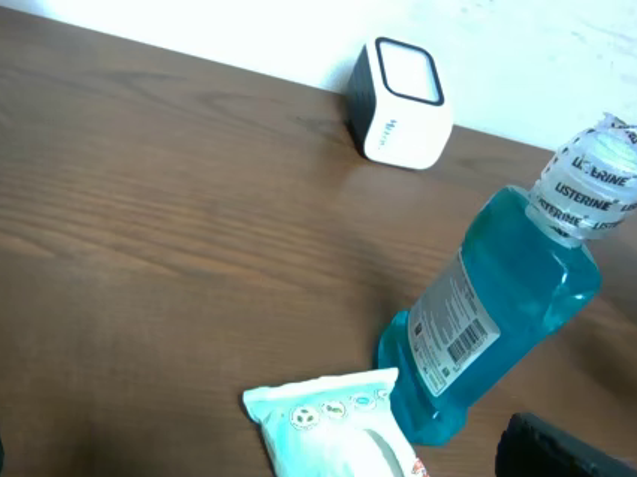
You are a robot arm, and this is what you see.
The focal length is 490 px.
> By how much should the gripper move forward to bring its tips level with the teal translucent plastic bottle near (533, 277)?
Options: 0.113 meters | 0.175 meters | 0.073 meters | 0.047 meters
0.113 meters
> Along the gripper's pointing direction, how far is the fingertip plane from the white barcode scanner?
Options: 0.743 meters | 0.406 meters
0.406 meters
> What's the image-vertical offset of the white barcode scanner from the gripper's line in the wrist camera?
Up by 0.010 meters
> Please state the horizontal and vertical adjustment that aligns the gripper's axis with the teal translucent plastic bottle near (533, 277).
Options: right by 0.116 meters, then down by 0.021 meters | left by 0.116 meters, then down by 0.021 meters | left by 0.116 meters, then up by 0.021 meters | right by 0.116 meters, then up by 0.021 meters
right by 0.116 meters, then down by 0.021 meters
